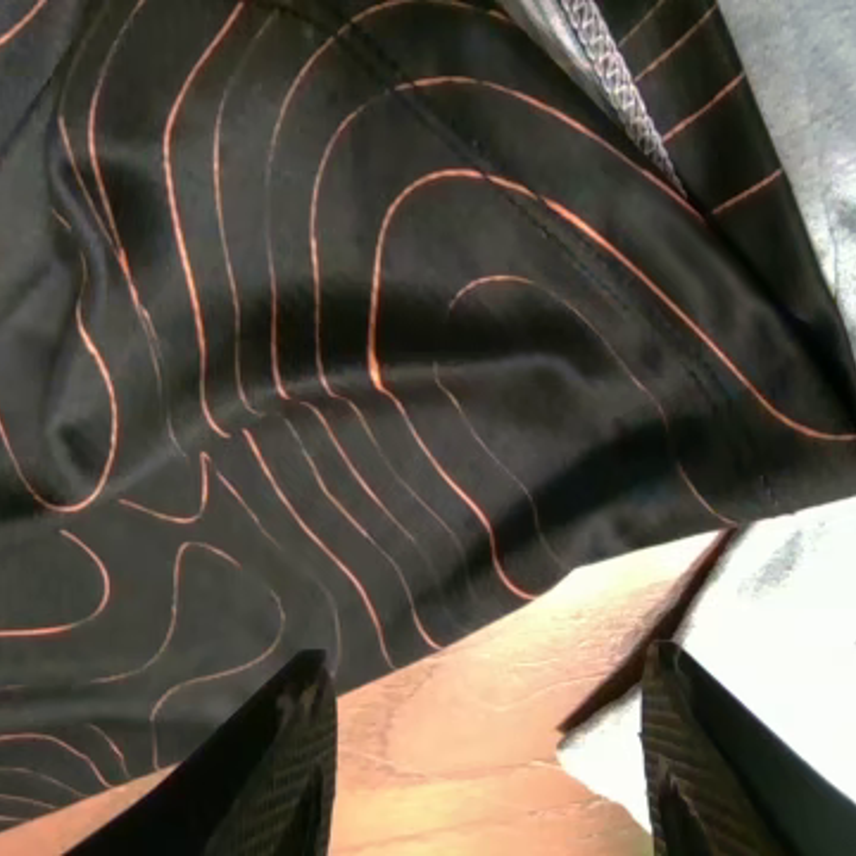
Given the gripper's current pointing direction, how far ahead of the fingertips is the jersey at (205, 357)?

Around 6.8 cm forward.

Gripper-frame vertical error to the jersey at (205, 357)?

Shift 2.1 cm up.

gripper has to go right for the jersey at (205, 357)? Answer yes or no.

No

